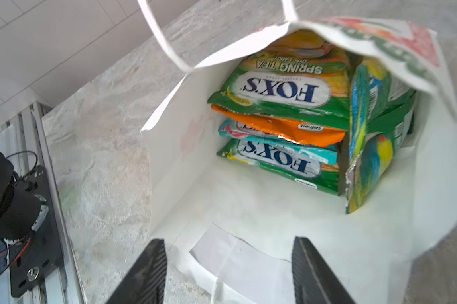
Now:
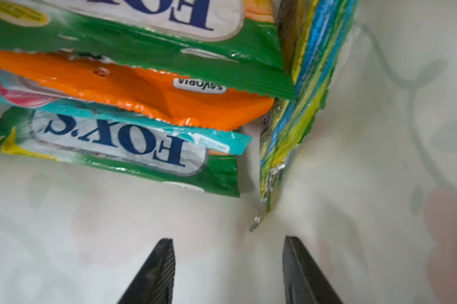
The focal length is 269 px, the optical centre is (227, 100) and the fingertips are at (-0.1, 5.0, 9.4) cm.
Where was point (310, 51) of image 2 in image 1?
[353, 109]
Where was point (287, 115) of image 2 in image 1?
[352, 140]
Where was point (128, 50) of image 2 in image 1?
[279, 112]
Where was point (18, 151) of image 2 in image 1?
[233, 158]
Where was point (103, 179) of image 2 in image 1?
[266, 178]
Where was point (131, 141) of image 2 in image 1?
[280, 158]
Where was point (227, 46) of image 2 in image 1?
[321, 109]
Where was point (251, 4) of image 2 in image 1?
[334, 89]
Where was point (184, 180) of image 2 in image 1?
[305, 179]
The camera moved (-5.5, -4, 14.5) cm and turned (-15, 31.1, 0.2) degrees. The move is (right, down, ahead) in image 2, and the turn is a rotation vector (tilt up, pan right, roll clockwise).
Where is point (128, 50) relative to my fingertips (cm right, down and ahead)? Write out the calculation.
Match in image 1: (279, 112)
Lens distortion: small, but non-square pixels can throw off triangulation
Depth by eye ≈ 10.5 cm
Right of the camera = (x - centre x) · depth / focal length = (128 - 227) · 10.5 / 269 = -3.9 cm
Down from the camera = (y - centre y) · depth / focal length = (50 - 100) · 10.5 / 269 = -2.0 cm
Offset = (right, down, depth) - fingertips = (-3.9, -2.0, 10.5) - (-0.1, 5.0, 9.4) = (-3.8, -7.0, 1.1) cm
Between the fingers? no
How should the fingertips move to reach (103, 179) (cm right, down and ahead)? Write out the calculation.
Match in image 1: (266, 178)
Lens distortion: small
Without the rotation = (266, 178) rotated by (15, -31.1, -0.2) degrees = (114, 107)
Disparity in y = 107 - 179 = -72 px
Pixels from centre = 107 - 100 = 7 px
Depth = (focal length · move down - pixels from centre · move ahead) / disparity = (269 · (-4) - 7 · 14.5) / (-72) = (-1076 - 101.5) / (-72) = -1177.5 / (-72) = 16.4 cm
Right of the camera ≈ -7.5 cm
Down from the camera ≈ 4.5 cm
Offset = (right, down, depth) - fingertips = (-7.5, 4.5, 16.4) - (-0.1, 5.0, 9.4) = (-7.4, -0.5, 7.0) cm
Between the fingers? no
